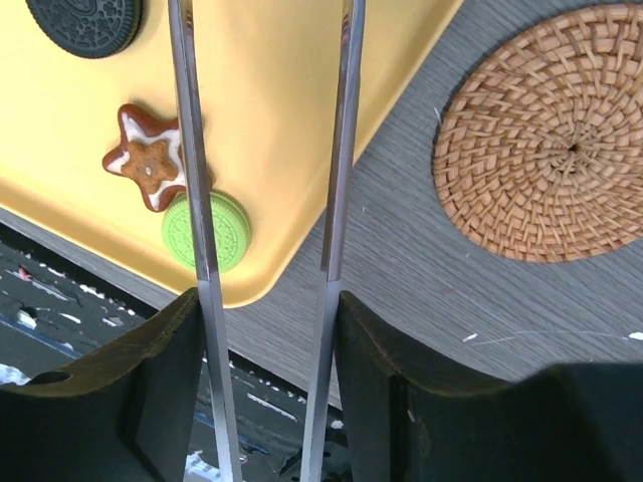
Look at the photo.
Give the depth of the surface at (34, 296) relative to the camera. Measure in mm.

252 millimetres

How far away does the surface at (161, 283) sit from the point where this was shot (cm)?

22.2 centimetres

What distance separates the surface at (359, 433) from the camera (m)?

0.101 metres

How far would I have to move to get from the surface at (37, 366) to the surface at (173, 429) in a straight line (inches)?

9.8 inches

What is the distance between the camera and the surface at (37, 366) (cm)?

28.0 centimetres

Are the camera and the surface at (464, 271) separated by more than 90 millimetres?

Yes

